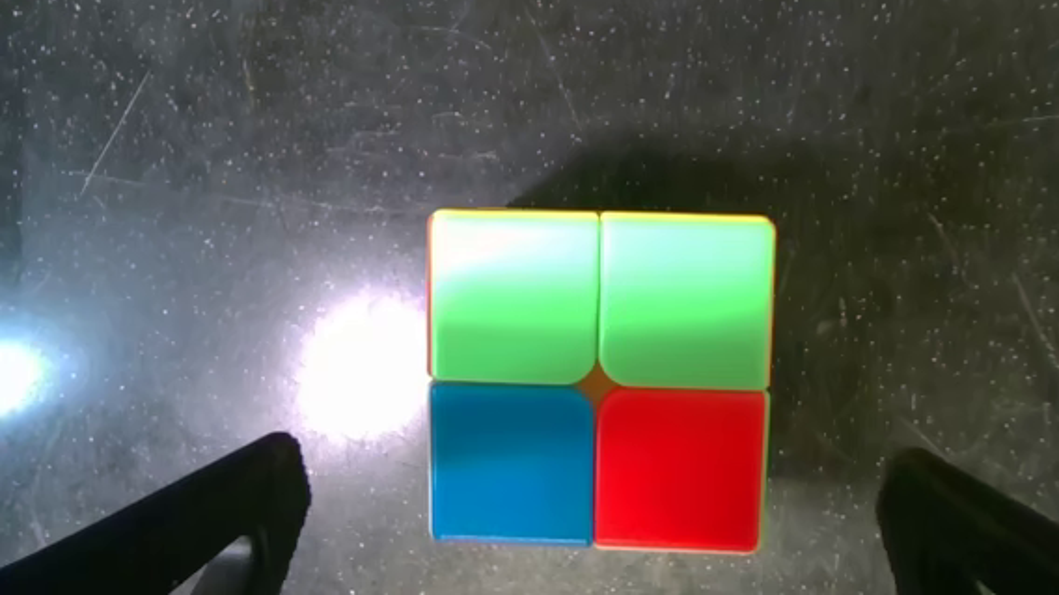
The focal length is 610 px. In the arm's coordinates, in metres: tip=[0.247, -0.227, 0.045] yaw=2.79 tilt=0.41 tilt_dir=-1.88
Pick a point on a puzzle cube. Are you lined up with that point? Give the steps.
Puzzle cube: at (601, 377)
Where the gripper would land: (595, 452)
Error right in the picture ≈ 0.001 m
Error up in the picture ≈ 0.015 m
Picture right, in the arm's axes = (cos(yaw), sin(yaw)) = (cos(2.79), sin(2.79)) = (-0.939, 0.344)
Picture up, in the arm's axes = (-sin(yaw), cos(yaw)) = (-0.344, -0.939)
Move = error right * picture right + error up * picture up = 0.001 * (-0.939, 0.344) + 0.015 * (-0.344, -0.939) = (-0.006, -0.014) m
Goal = tip + move = (0.247, -0.227) + (-0.006, -0.014) = (0.241, -0.241) m
Distance to move = sqrt((-0.006)^2 + (-0.014)^2) = 0.015 m
Lined up (within 0.02 m)? 0.015 < 0.02, so yes
